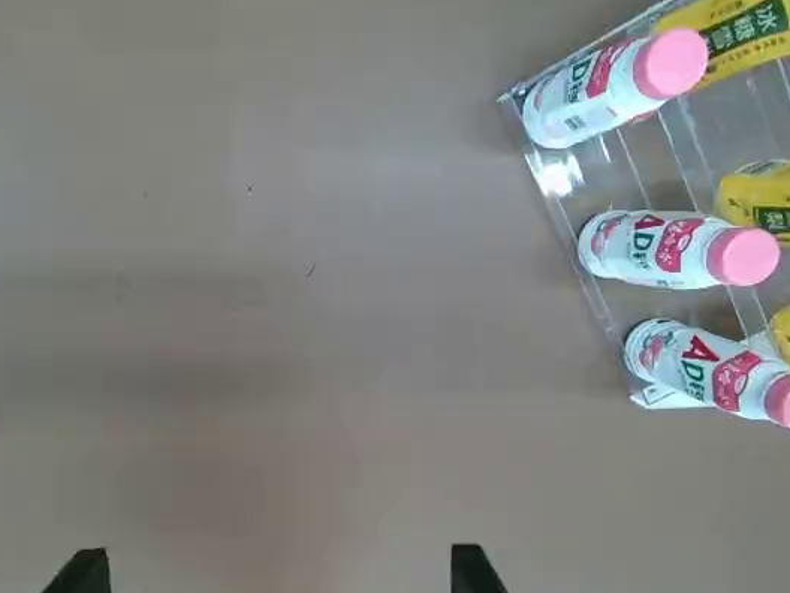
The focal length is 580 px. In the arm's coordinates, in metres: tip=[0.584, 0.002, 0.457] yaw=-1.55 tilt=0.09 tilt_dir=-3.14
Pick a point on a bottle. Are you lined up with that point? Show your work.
Bottle: pixel (623, 81)
Spot straight below the gripper: (311, 313)
Offset right in the image ~ 0.214 m
Offset up in the image ~ 0.181 m
Image right, in the arm's axes = (cos(yaw), sin(yaw)) = (cos(-1.55), sin(-1.55)) = (0.021, -1.000)
Image up, in the arm's axes = (-sin(yaw), cos(yaw)) = (1.000, 0.021)
Move = offset right * image right + offset up * image up = 0.214 * (0.021, -1.000) + 0.181 * (1.000, 0.021) = (0.185, -0.210) m
Goal = tip + move = (0.584, 0.002) + (0.185, -0.210) = (0.769, -0.208) m
Distance to move = sqrt(0.185**2 + (-0.210)**2) = 0.280 m
Lined up (within 0.02 m)? 0.280 >= 0.02, so no
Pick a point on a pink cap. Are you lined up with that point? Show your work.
Pink cap: pixel (672, 59)
Spot straight below the gripper: (311, 313)
Offset right in the image ~ 0.231 m
Offset up in the image ~ 0.187 m
Image right, in the arm's axes = (cos(yaw), sin(yaw)) = (cos(-1.55), sin(-1.55)) = (0.021, -1.000)
Image up, in the arm's axes = (-sin(yaw), cos(yaw)) = (1.000, 0.021)
Move = offset right * image right + offset up * image up = 0.231 * (0.021, -1.000) + 0.187 * (1.000, 0.021) = (0.192, -0.227) m
Goal = tip + move = (0.584, 0.002) + (0.192, -0.227) = (0.776, -0.225) m
Distance to move = sqrt(0.192**2 + (-0.227)**2) = 0.297 m
Lined up (within 0.02 m)? 0.297 >= 0.02, so no
